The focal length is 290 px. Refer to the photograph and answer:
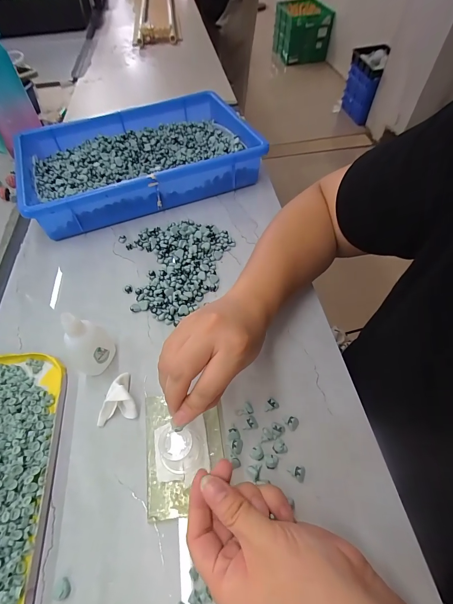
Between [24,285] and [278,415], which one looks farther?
[24,285]

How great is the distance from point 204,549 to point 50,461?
16.2 centimetres

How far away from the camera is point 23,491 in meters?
0.22

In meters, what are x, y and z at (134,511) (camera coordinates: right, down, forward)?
(-0.078, 0.179, 0.220)

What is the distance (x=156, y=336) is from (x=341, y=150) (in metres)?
2.61

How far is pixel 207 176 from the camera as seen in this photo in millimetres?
462

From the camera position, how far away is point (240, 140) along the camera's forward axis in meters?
0.52

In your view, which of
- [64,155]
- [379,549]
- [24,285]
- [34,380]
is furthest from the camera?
[64,155]

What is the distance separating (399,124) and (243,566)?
2.91 metres

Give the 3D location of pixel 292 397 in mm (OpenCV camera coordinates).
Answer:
(65, 98, 282)

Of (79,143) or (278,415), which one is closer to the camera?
(278,415)

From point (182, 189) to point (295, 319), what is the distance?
27.2cm

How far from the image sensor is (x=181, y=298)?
0.35 meters

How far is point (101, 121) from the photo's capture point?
1.811ft

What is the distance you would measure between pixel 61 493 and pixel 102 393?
0.09 m

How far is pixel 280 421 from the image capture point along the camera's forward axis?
26.5 centimetres

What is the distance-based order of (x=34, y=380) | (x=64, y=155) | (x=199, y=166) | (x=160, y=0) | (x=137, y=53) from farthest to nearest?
(x=160, y=0) → (x=137, y=53) → (x=64, y=155) → (x=199, y=166) → (x=34, y=380)

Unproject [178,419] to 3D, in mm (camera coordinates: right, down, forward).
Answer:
(-37, 93, 213)

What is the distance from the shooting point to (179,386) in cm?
20.2

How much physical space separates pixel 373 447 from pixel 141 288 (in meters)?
0.31

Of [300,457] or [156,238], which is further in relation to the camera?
[156,238]

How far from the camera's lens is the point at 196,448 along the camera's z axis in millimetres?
243

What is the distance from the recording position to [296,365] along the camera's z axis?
305mm
